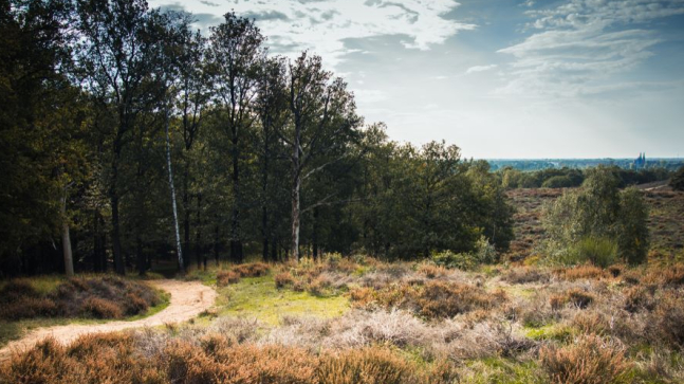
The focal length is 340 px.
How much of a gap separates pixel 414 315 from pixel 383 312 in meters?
0.95

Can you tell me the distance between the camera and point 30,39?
43.9 feet

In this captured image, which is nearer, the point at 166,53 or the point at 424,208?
the point at 166,53

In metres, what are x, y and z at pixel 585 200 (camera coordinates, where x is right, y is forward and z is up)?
(26.02, 35.98, -0.92)

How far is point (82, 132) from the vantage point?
61.8ft

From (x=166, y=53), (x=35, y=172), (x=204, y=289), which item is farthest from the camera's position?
(x=166, y=53)

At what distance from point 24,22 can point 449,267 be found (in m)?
20.5

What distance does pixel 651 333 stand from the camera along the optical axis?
5767mm

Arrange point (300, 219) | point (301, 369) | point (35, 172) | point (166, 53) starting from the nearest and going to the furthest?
point (301, 369)
point (35, 172)
point (166, 53)
point (300, 219)

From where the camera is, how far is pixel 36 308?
9.99 metres

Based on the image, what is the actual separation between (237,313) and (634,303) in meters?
10.1

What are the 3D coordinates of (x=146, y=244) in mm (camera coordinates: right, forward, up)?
(-18328, 31475, -4961)

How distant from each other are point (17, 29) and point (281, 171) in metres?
16.1

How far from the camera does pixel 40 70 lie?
44.5 feet

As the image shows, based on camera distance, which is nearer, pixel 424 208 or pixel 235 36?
pixel 235 36

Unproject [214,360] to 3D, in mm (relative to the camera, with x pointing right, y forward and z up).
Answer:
(-1863, 4859, -2448)

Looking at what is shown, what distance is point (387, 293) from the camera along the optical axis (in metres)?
9.70

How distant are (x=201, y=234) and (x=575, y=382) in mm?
28121

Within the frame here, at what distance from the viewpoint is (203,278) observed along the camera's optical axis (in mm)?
19146

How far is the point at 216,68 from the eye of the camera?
2277cm

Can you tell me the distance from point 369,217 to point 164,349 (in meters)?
26.3

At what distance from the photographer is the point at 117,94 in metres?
19.1

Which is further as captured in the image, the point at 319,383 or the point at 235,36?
the point at 235,36
